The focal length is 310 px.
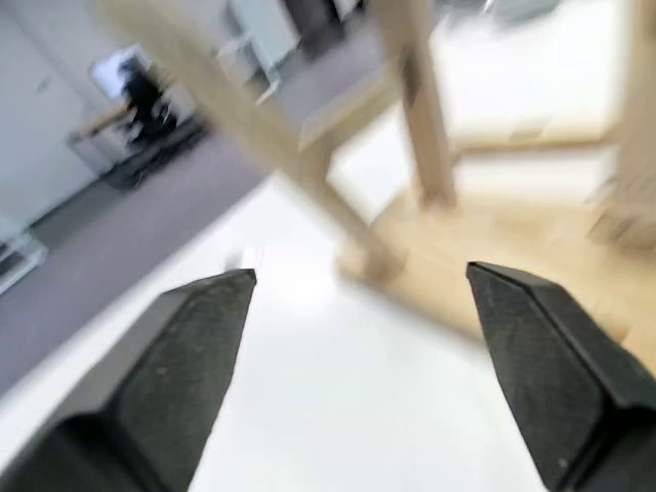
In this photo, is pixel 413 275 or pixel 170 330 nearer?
pixel 170 330

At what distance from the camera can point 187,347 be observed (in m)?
0.06

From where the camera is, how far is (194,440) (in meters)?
0.07

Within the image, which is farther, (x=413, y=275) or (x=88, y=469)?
(x=413, y=275)

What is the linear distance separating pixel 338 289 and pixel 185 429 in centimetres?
20.1

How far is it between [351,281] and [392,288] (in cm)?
4.1

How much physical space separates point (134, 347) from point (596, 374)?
7.9 cm

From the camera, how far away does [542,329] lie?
0.204ft

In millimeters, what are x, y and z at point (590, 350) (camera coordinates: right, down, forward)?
(44, 16, 54)

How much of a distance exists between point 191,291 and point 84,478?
0.117 ft

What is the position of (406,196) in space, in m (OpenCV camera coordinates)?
(0.065, -0.063, 0.297)

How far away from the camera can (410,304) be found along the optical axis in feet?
0.73

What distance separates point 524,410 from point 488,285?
3.2 cm

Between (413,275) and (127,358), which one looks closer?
(127,358)

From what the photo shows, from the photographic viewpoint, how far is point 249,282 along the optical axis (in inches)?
3.88

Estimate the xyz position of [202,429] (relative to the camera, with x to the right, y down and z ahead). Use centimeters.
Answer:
(-3.0, 3.7, 6.9)

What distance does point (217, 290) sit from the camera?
0.08 metres

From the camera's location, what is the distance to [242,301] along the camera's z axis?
93mm

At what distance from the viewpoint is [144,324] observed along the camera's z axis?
0.06m

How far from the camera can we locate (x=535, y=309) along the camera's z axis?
65mm

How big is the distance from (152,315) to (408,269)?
197 mm
